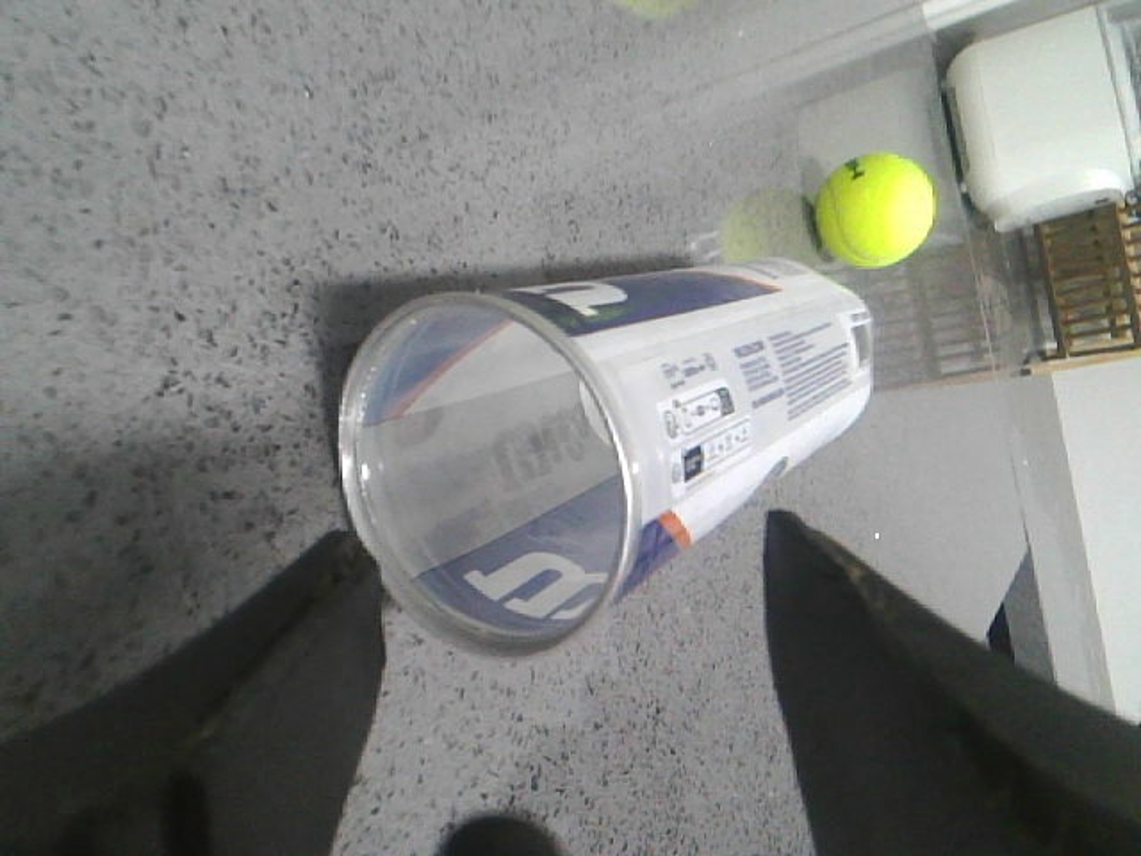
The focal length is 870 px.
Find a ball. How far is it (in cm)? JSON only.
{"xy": [878, 200], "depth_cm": 48.5}
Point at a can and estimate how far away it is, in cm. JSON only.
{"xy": [512, 535], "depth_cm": 20.9}
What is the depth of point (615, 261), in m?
0.318
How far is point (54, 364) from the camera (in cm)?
15.3
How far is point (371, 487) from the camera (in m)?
0.199
